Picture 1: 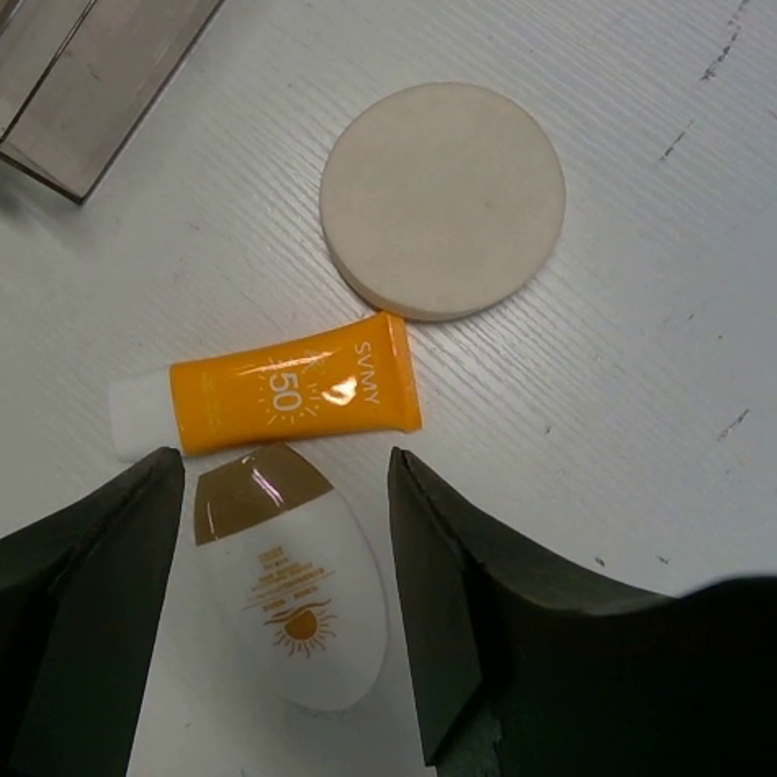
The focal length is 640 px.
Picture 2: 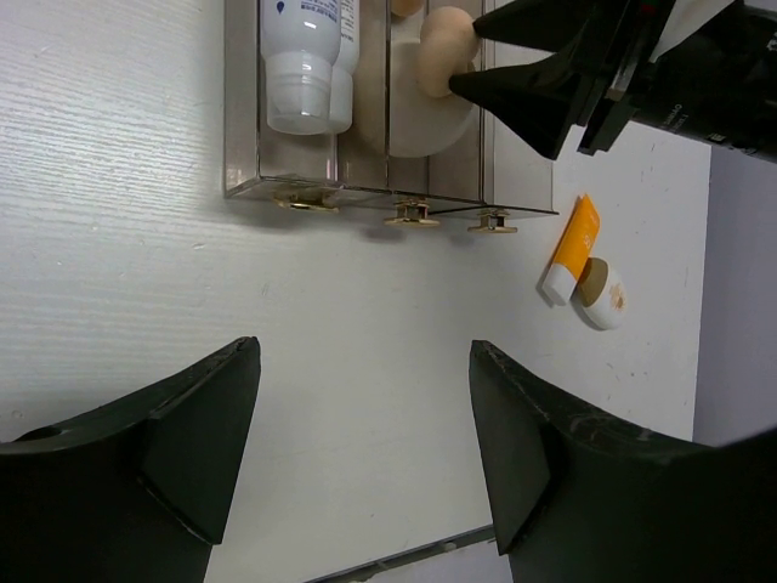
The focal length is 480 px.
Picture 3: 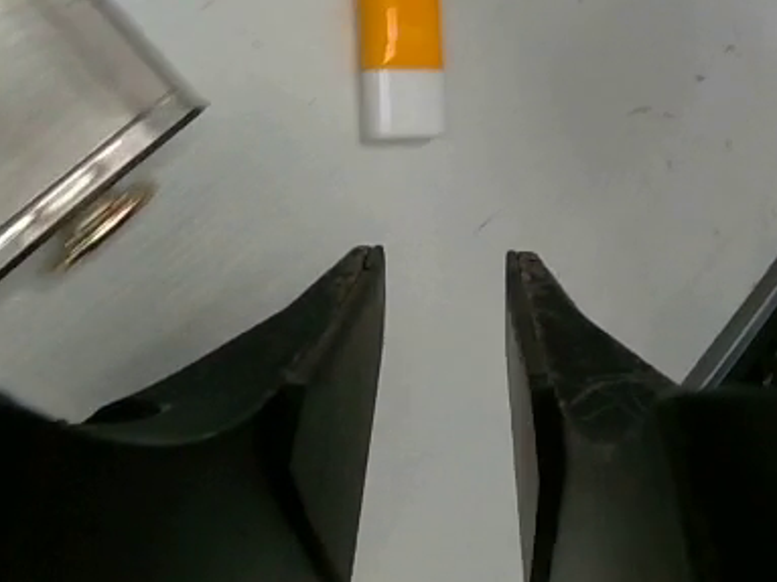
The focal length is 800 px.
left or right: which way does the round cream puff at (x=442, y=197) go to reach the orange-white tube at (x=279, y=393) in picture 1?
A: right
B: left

B

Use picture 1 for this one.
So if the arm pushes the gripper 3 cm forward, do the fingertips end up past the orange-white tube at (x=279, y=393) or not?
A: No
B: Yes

A

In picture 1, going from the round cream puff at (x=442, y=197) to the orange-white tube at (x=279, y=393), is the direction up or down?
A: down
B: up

A

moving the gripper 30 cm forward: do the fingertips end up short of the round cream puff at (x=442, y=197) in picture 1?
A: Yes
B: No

B

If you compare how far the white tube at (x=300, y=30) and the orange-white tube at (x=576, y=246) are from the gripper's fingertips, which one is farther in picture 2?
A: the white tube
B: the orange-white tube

B

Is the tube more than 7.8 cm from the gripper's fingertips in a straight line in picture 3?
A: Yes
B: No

A

